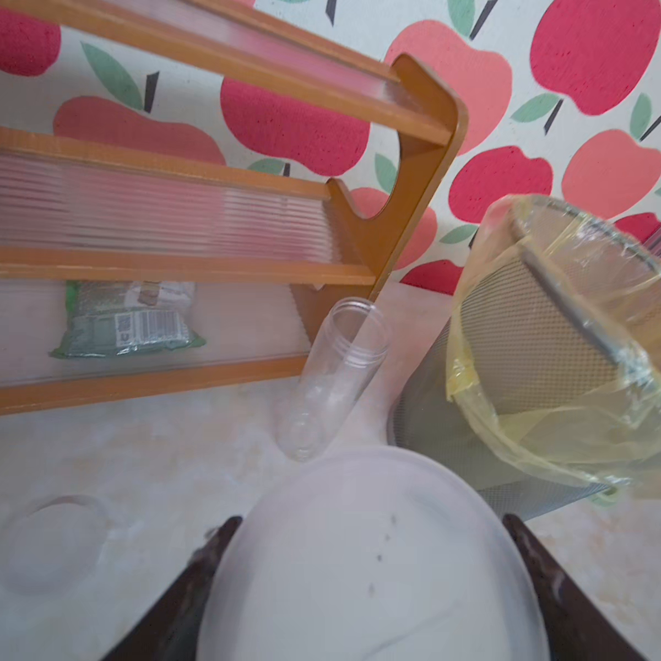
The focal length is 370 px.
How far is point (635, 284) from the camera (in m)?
0.376
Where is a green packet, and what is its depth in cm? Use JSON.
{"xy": [123, 318], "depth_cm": 34.8}
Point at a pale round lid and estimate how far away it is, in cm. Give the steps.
Pixel: (373, 565)
Opposite edges: (225, 554), (518, 554)
Apparent size = 518 − 225 = 293 px
Real size ≈ 6.1 cm
Distance = focal length × real size ÷ apparent size = 370 × 6.1 ÷ 293 = 7.7 cm
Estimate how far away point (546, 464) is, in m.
0.251
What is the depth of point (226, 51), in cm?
18.4
